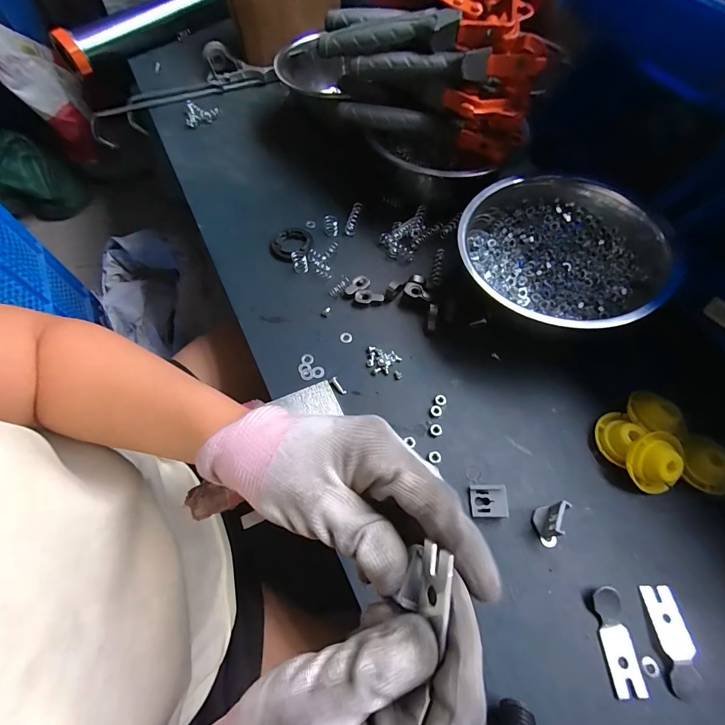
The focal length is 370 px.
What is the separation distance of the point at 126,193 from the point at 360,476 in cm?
168.2

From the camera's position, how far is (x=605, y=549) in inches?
11.26

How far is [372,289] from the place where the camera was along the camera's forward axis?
40.0cm

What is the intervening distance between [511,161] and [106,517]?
0.49 m

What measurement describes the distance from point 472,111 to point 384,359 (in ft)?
0.82

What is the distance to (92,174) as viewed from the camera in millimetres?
1328

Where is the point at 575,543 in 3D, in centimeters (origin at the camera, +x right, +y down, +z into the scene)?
(16.6, 14.1, 28.7)

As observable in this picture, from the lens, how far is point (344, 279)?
394 millimetres

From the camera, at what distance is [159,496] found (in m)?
0.34

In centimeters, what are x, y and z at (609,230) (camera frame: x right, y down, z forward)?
(25.1, -13.5, 37.6)

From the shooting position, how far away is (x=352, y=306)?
0.40 m

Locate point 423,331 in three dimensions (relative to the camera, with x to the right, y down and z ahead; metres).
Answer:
(0.063, -0.032, 0.379)

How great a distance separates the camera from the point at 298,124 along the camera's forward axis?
49.4 cm

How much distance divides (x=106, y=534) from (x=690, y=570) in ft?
1.38

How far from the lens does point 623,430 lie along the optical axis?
1.036ft

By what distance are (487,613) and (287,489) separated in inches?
8.03

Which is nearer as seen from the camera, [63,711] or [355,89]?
[63,711]

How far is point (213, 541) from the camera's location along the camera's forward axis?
365 millimetres

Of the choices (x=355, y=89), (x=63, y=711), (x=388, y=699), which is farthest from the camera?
(x=355, y=89)

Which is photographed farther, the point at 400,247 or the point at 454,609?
the point at 400,247

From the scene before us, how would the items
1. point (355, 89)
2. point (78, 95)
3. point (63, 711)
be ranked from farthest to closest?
point (78, 95)
point (355, 89)
point (63, 711)

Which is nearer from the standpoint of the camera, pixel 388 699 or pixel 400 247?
pixel 388 699

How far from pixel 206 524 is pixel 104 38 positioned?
0.78m
